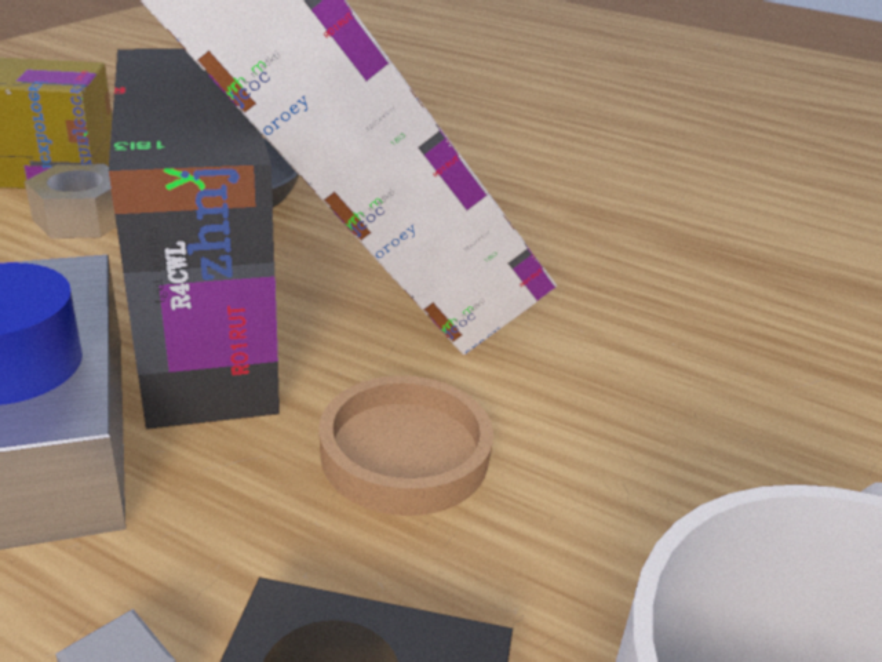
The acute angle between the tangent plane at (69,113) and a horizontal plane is 90 degrees.
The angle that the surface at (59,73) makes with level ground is 0 degrees.
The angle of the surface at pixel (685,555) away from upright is 1 degree.
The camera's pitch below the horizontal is 33 degrees.
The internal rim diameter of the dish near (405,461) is 5 cm.
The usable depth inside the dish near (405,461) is 1 cm.
